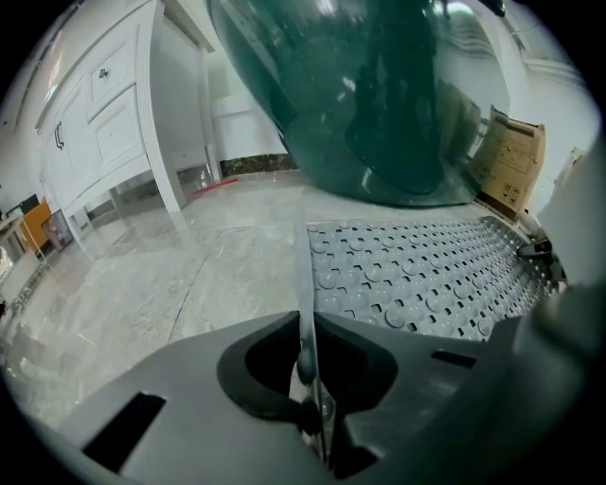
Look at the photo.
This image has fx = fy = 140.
[request] Does the spot at pixel <178, 201> lie farther from the camera than the spot at pixel <320, 225>?
[reply] yes
[request] Work out how far the mat at <426, 270> is from the camera's viewpoint.
[reply] around 15.8 cm
[request] How far apart are the spot at pixel <176, 230> and the spot at pixel <397, 183> in real space, point to point?
[reply] around 52.3 cm
[request] Tell me the distance from the viewpoint to the spot at pixel <400, 165>.
[reply] around 24.5 cm
[request] Is the spot at pixel <176, 230> nearer to the camera than the spot at pixel <378, 260>, or the other way round?
[reply] the spot at pixel <378, 260>
[request] How far are the spot at pixel <378, 260> and the mat at <426, 270> from each other?
[reply] around 7.2 cm
[request] Is the spot at pixel <397, 183> more in the foreground than the spot at pixel <316, 199>?
[reply] yes
